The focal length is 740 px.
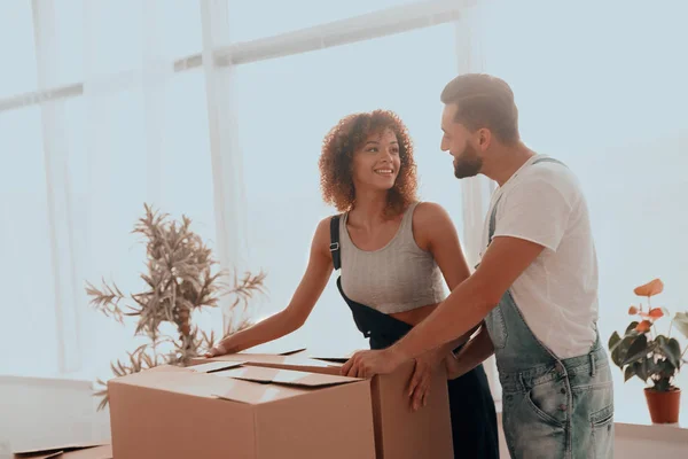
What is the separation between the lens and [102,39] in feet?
12.0

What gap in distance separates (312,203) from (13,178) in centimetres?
213

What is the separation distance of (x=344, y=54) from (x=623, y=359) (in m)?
1.57

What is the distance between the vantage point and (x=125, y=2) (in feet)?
11.8

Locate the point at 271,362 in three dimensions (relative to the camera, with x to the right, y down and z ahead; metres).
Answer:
(-0.15, 0.27, 1.52)

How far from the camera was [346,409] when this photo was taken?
1243 millimetres

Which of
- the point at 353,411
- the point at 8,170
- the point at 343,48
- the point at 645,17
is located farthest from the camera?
the point at 8,170

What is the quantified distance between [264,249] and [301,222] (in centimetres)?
23

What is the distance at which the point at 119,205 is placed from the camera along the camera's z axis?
365cm

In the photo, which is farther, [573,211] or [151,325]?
[151,325]

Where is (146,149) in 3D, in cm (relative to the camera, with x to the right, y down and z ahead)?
(-94, -38, 353)

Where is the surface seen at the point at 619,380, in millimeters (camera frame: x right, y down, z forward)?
(917, 501, 2469)

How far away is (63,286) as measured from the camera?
3.98m

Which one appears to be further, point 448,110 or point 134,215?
point 134,215

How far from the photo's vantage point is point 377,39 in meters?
2.89

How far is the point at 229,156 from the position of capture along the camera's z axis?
3303 millimetres

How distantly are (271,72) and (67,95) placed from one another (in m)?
1.36

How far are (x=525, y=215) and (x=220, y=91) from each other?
2191mm

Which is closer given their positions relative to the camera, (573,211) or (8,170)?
(573,211)

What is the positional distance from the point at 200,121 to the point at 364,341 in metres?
1.30

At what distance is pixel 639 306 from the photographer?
7.97ft

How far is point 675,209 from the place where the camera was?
2.35 meters

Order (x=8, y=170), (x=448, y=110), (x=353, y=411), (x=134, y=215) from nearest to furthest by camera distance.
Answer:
(x=353, y=411)
(x=448, y=110)
(x=134, y=215)
(x=8, y=170)
